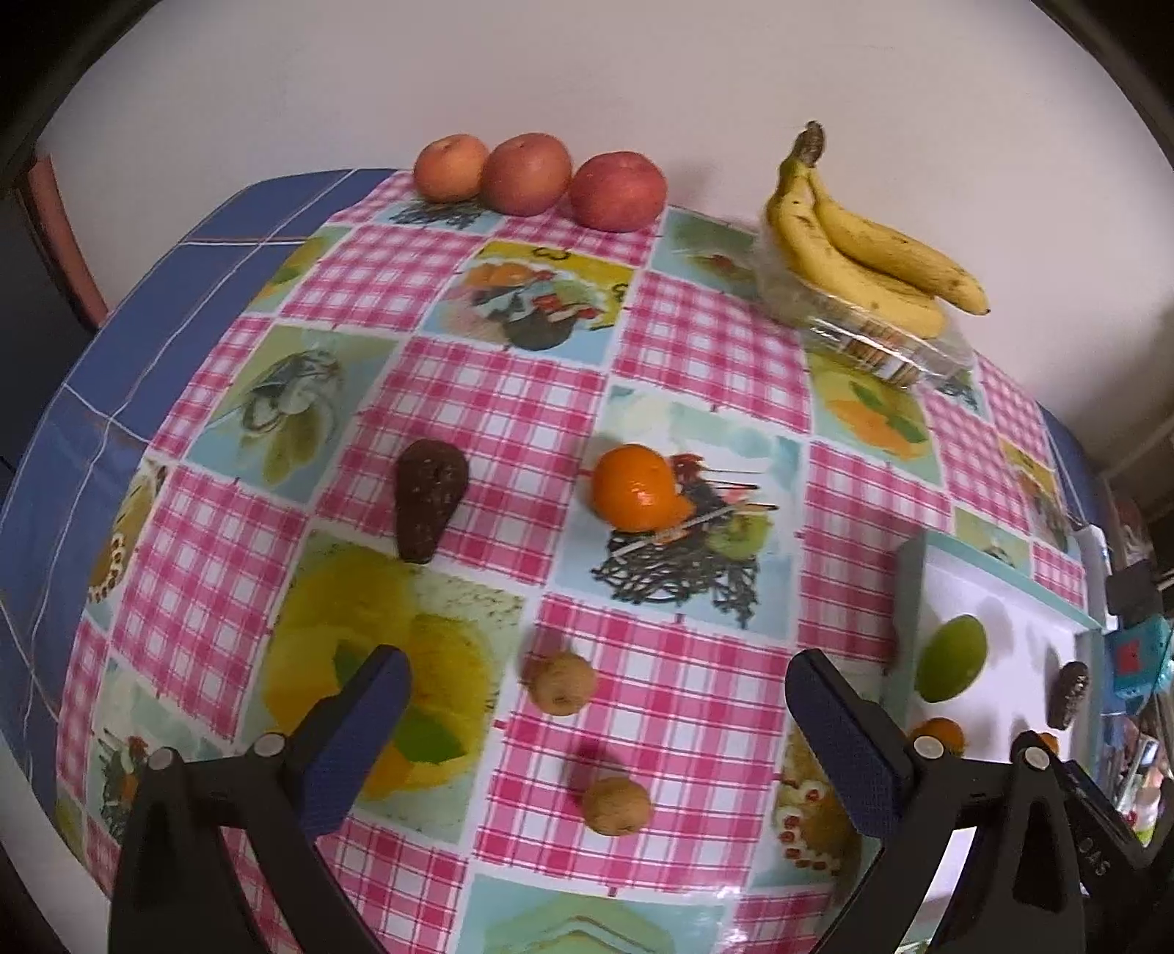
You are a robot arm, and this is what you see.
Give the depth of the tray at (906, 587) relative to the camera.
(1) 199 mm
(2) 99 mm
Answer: (1)
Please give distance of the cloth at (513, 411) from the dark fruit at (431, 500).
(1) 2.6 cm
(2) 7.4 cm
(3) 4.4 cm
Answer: (2)
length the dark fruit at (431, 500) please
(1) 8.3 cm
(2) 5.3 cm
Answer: (2)
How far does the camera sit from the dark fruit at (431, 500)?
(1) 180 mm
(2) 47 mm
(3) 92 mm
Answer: (1)
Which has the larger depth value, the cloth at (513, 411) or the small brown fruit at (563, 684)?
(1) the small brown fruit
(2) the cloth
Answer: (2)
